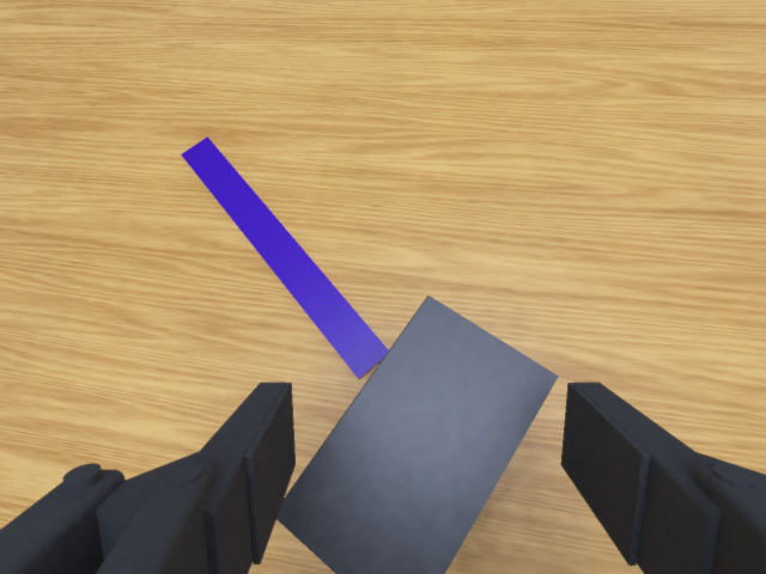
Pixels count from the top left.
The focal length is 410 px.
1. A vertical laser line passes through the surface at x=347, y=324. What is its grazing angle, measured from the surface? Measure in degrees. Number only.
90
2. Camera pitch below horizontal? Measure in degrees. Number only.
69
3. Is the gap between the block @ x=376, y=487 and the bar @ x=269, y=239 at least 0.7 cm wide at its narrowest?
yep
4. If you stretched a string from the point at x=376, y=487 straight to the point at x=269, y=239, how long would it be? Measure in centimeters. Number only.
15.4
